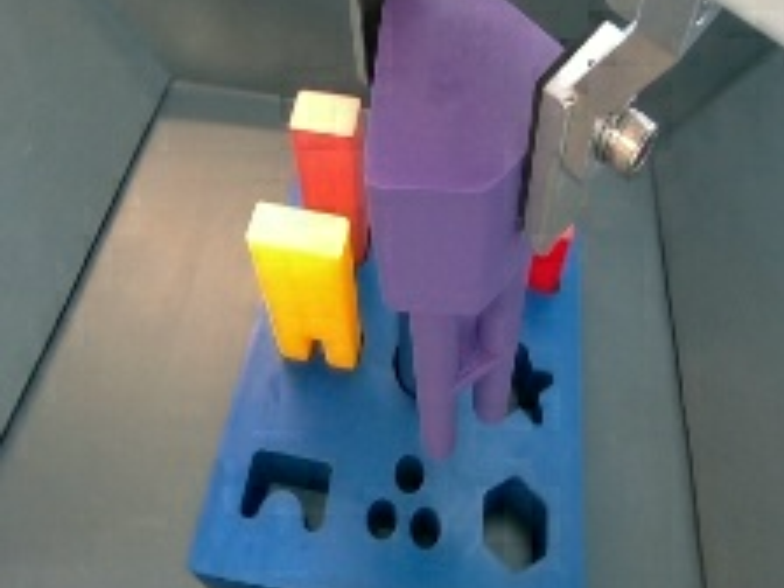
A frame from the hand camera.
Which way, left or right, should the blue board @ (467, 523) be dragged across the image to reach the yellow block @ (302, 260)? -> left
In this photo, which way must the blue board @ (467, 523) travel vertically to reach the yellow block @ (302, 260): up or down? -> up
